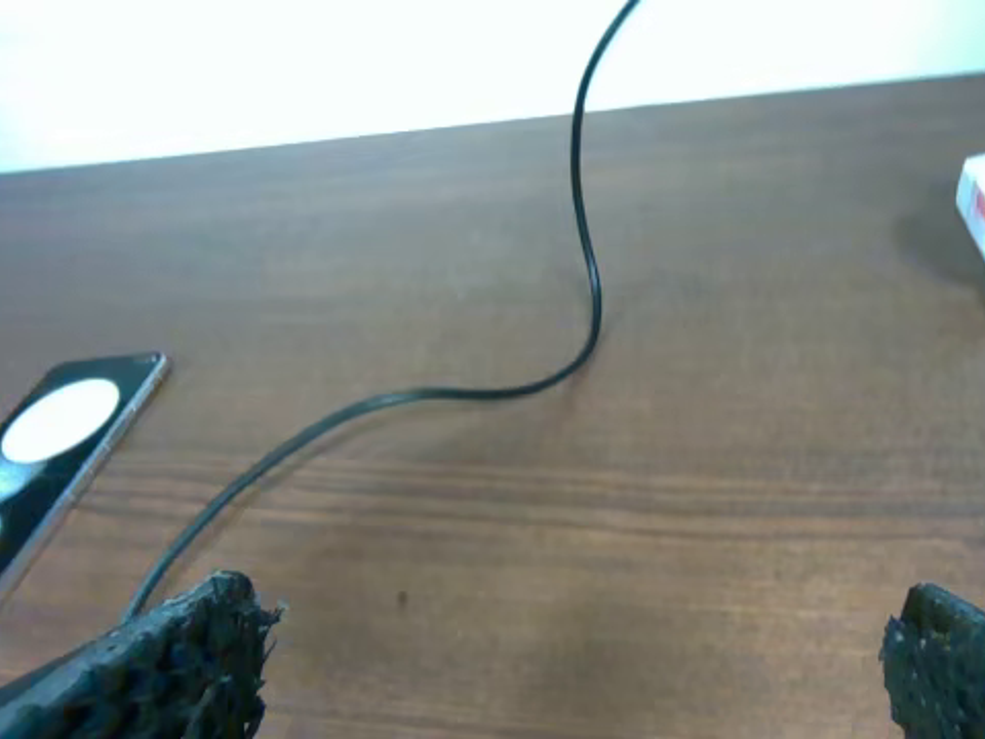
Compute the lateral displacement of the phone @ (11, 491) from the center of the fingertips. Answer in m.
left by 0.268
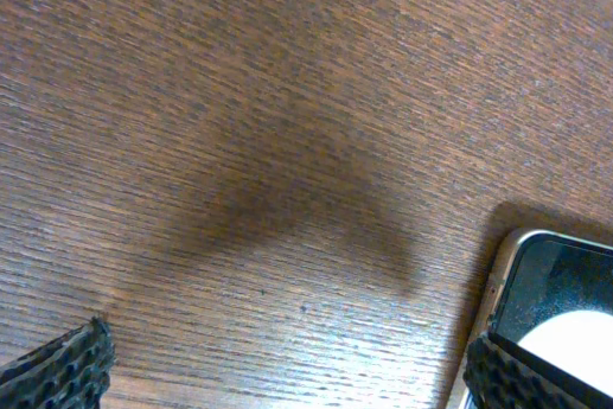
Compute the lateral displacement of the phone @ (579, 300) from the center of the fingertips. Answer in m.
right by 0.090
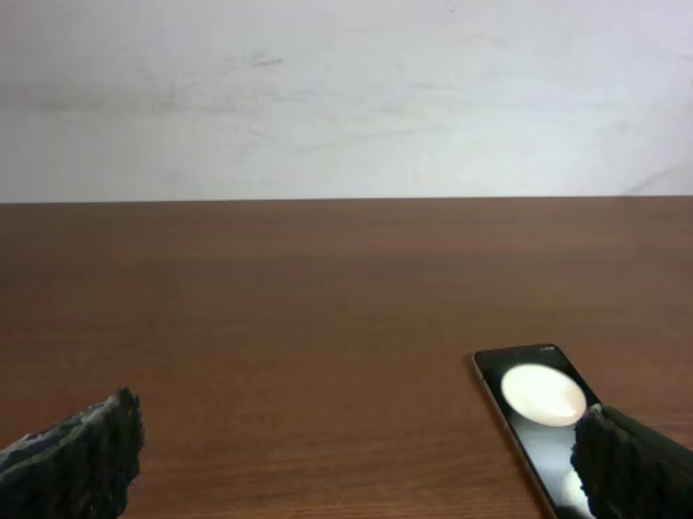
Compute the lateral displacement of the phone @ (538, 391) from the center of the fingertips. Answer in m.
right by 0.120
